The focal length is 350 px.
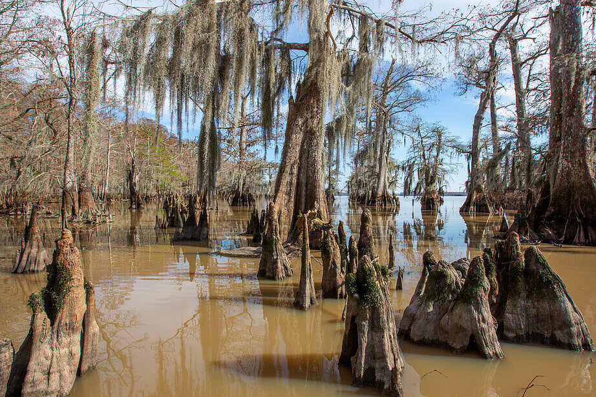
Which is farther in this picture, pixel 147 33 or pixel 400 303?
pixel 147 33

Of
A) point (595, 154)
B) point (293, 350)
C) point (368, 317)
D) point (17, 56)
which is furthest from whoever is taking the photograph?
point (17, 56)

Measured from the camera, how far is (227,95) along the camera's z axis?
8.44 metres

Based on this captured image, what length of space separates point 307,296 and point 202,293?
1721 mm

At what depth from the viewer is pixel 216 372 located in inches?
116

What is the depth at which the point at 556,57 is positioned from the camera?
31.3 feet

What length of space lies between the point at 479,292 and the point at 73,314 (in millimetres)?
3403

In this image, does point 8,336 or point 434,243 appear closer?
point 8,336

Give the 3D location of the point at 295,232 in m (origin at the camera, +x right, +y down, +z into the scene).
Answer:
(-0.04, 0.84, 8.56)

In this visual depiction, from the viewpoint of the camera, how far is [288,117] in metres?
9.57

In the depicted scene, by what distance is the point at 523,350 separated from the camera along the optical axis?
3121 millimetres

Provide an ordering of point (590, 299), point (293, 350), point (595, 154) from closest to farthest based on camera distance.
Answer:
point (293, 350)
point (590, 299)
point (595, 154)

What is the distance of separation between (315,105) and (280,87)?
4.03 feet

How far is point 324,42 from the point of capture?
8.43m

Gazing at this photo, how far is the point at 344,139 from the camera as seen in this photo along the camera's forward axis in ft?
34.0

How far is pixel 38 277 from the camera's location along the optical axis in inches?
241

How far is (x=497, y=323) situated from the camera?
3.34 meters

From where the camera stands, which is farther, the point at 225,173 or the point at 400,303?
the point at 225,173

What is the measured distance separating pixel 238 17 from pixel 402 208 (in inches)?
998

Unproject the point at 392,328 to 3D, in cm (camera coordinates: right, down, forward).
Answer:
(75, 104, 270)

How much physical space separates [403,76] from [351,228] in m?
14.2

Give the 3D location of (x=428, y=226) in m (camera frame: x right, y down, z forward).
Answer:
(5.63, 1.23, 14.58)

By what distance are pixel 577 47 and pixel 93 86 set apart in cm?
1228
